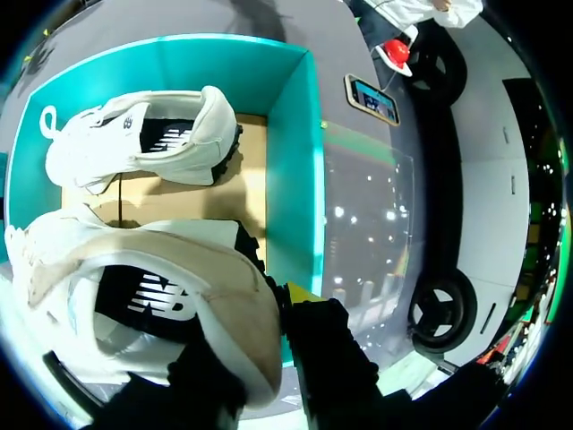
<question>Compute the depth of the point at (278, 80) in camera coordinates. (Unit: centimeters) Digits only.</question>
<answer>17</answer>
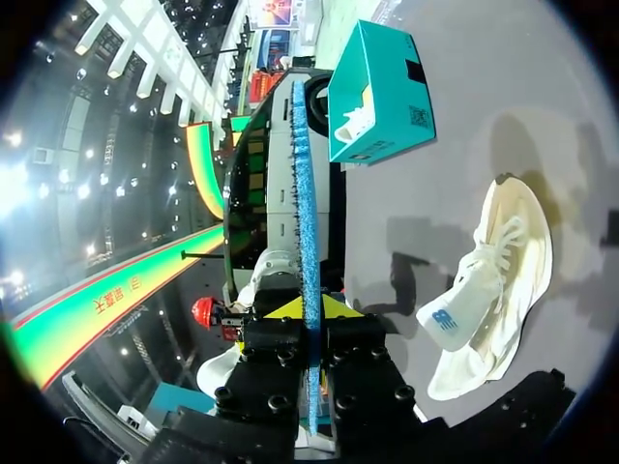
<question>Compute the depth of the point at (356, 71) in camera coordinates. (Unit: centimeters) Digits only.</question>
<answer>51</answer>
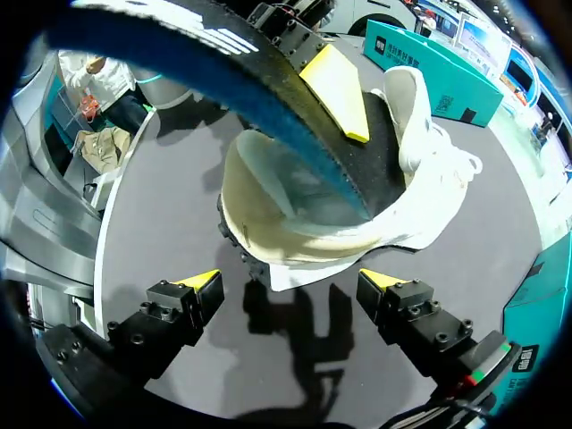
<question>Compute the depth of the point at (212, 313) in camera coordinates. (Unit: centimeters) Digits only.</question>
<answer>9</answer>
